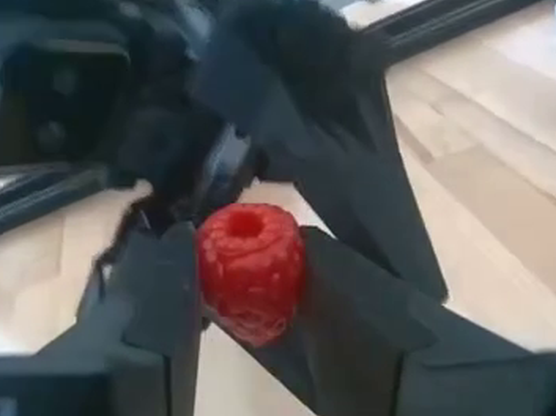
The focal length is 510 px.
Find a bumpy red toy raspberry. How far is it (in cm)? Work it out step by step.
Location: (248, 235)
Edges: (249, 204), (249, 342)
Apparent span = 342 - 204 = 138 px
Physical span: about 2.6 cm
Distance = focal length * physical span / apparent span = 510 * 2.6 / 138 = 9.6 cm
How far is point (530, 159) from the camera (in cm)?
37.3
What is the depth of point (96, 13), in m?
0.150
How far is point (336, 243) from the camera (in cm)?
9.5
